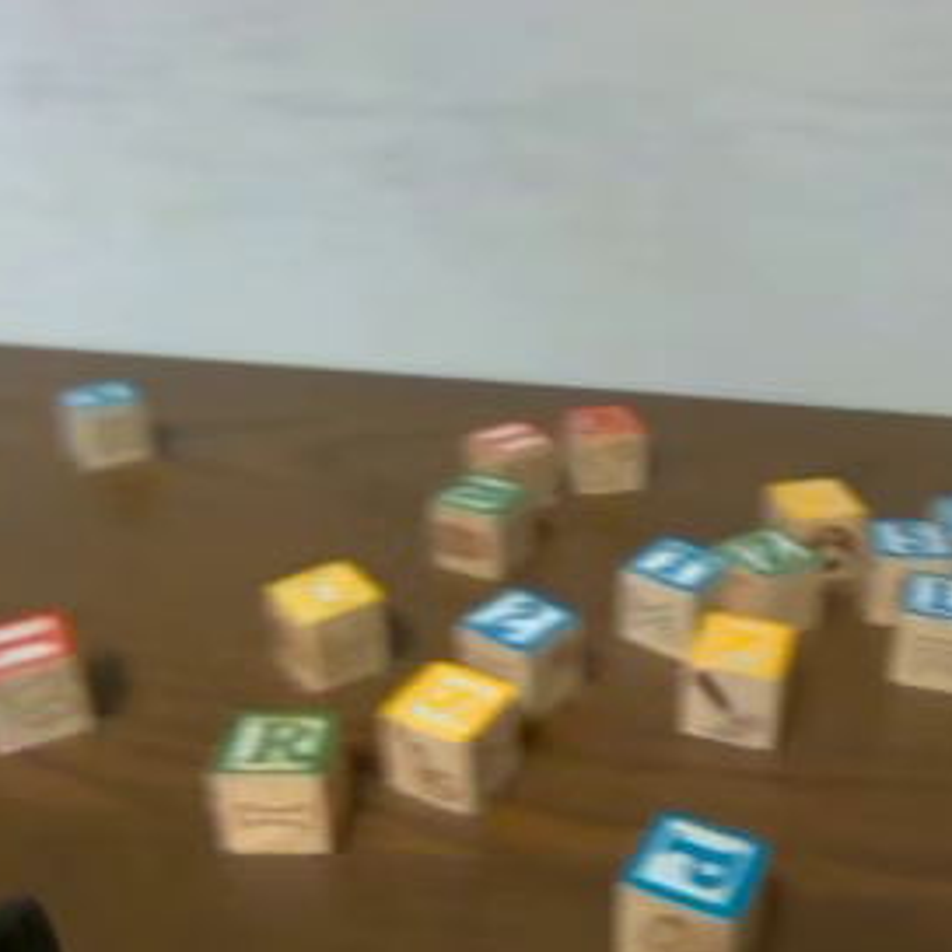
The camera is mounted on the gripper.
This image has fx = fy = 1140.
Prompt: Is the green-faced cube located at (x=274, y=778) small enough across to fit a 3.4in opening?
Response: Yes

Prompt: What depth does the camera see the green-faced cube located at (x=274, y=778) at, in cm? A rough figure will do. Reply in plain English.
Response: The green-faced cube located at (x=274, y=778) lies at roughly 31cm from the camera.

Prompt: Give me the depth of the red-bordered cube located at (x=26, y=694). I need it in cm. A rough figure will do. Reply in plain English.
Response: Relative to the camera, the red-bordered cube located at (x=26, y=694) sits at a depth of 35cm.

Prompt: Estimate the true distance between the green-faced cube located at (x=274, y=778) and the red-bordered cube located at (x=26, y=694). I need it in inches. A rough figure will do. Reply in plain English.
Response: As the crow flies, the green-faced cube located at (x=274, y=778) to the red-bordered cube located at (x=26, y=694) is 4in.

